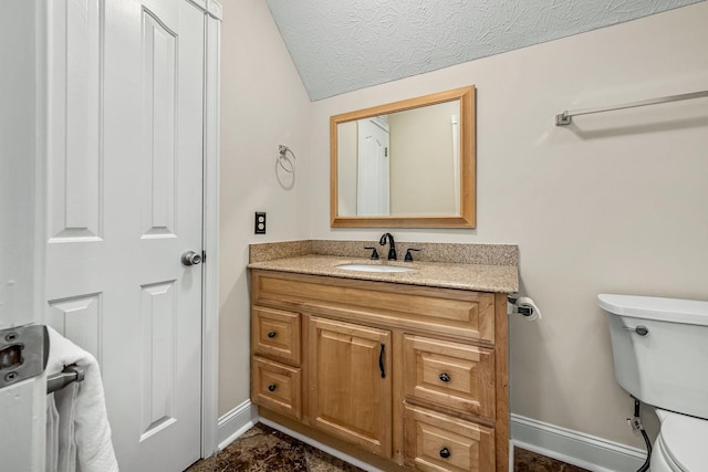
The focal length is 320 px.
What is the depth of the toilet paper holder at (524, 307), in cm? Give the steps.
Edges: (507, 303), (540, 312)
Real size ≈ 12.9 cm
Apparent size = √((540 - 507)² + (312 - 303)²) = 34 px
Depth = focal length × real size / apparent size = 320 × 12.9 / 34 = 121.4 cm
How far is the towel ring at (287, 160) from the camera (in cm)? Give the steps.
Edges: (286, 145), (286, 171)
Real size ≈ 16.1 cm
Apparent size = 171 - 145 = 26 px
Depth = focal length × real size / apparent size = 320 × 16.1 / 26 = 198.2 cm
